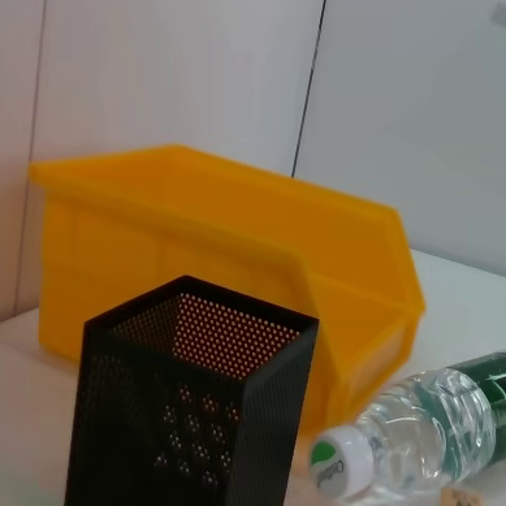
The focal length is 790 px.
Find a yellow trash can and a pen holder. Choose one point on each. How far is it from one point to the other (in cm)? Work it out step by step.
Yellow trash can: at (139, 219), depth ~ 43.6 cm
Pen holder: at (194, 368), depth ~ 29.3 cm
Difference in the image plane ~ 8.0 cm
Depth difference = 43.6 - 29.3 = 14.3 cm
Total distance = sqrt(difference in the image plane**2 + depth difference**2) = sqrt(8.0**2 + 14.3**2) = 16.4 cm
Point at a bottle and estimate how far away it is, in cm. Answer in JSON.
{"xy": [442, 424], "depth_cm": 41.7}
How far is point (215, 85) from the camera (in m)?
0.71
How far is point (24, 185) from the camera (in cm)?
52.2
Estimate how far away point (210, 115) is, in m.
0.71
